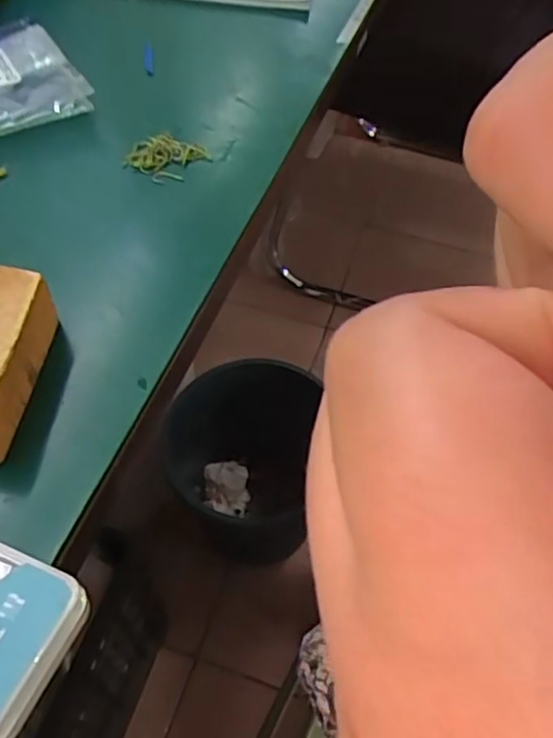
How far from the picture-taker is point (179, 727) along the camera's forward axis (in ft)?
2.661

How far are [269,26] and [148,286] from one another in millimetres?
282

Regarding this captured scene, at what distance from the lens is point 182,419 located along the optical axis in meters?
0.937

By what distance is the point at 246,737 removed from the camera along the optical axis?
819mm

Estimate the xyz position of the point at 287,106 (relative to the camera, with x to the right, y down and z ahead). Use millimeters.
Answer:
(8, -185, 436)

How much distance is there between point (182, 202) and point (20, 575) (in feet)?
0.753

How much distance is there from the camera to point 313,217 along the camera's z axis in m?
1.264

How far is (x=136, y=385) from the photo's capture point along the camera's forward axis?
303 millimetres

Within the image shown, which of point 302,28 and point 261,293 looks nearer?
point 302,28

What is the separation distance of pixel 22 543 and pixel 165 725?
26.32 inches

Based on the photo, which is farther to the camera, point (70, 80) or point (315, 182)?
point (315, 182)

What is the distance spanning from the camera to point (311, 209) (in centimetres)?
126.4

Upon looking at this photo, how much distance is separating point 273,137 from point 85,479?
0.259 m

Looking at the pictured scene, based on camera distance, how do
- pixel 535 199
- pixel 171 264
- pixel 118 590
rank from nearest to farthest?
pixel 535 199
pixel 171 264
pixel 118 590

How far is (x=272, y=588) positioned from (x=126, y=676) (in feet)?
0.742

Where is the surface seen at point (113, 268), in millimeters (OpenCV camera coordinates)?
(-89, -55, 344)

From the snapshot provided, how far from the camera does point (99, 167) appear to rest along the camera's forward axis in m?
0.395

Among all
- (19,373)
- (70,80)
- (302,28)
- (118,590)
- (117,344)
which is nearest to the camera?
(19,373)

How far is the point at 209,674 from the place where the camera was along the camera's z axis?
83.8cm

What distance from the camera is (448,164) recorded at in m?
1.233

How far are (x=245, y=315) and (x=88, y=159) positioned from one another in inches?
29.23

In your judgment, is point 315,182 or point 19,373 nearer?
point 19,373

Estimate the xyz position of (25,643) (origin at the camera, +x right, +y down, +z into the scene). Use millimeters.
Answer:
(-85, 94, 219)
